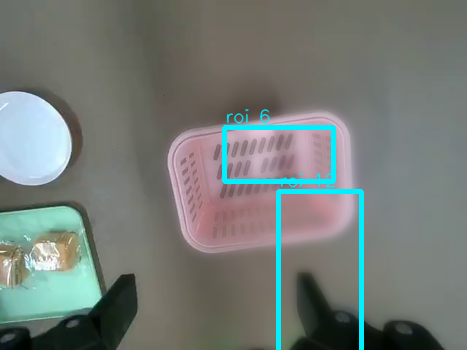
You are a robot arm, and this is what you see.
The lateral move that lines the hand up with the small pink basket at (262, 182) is 6cm to the right.
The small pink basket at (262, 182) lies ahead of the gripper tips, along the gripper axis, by 43cm.
